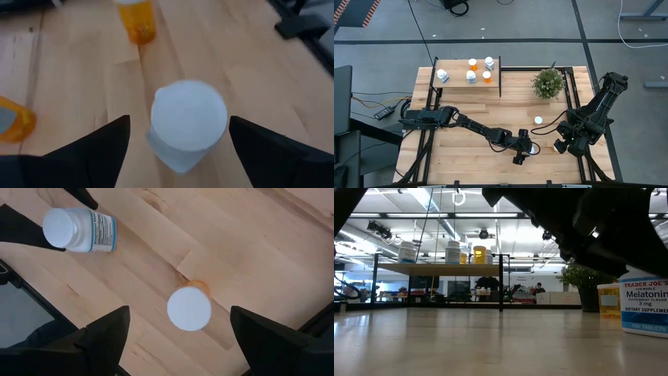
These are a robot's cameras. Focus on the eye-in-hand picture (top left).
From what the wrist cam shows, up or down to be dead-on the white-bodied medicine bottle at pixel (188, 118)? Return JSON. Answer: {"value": "up"}
